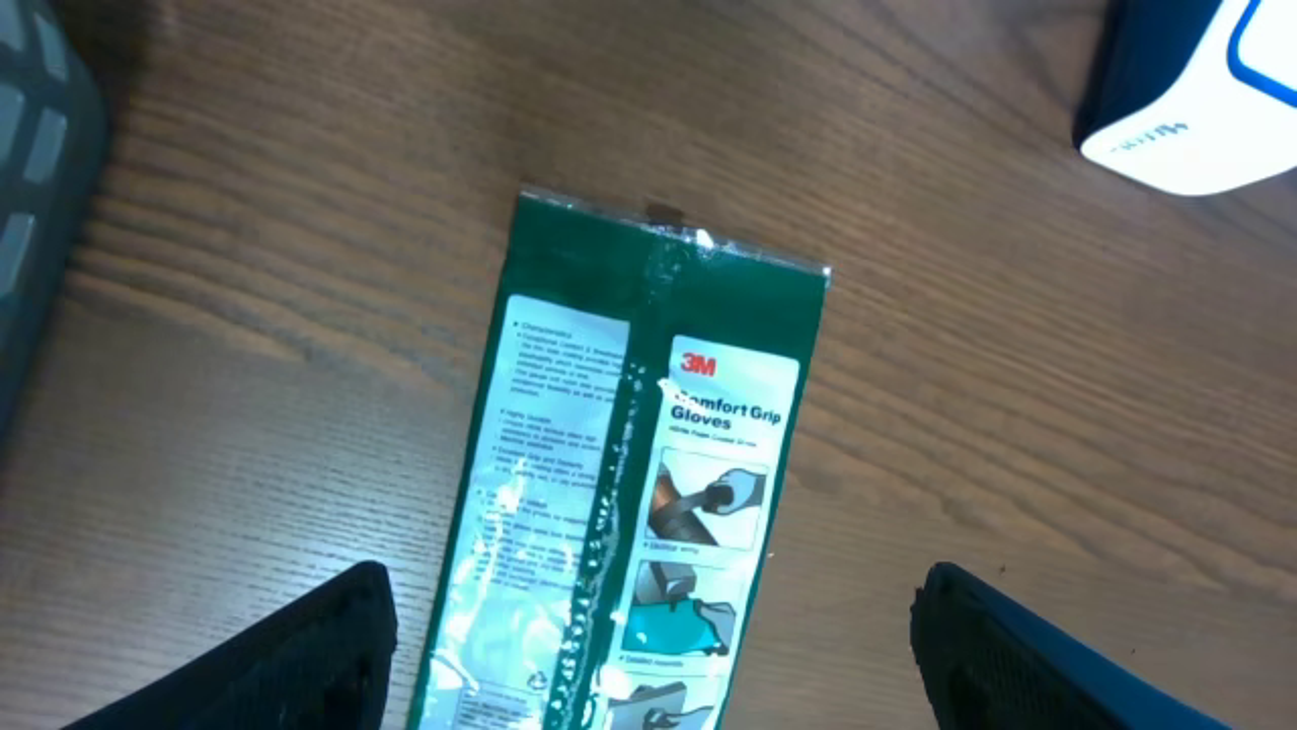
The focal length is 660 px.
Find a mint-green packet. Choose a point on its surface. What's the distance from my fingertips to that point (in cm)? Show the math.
Where the fingertips would meet: at (646, 598), depth ≈ 9.5 cm
Mint-green packet: at (655, 323), depth ≈ 27.6 cm
Forward = object depth − fingertip depth = 27.6 − 9.5 = 18.1 cm
Right of the fingertips ≈ 0.2 cm
Down from the fingertips ≈ -5.1 cm
Straight-line distance = √(forward² + right² + down²) = √(18.1² + 0.2² + (-5.1)²) = 18.8 cm
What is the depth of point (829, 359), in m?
0.310
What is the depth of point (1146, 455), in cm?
36.1
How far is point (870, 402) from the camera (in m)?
0.317
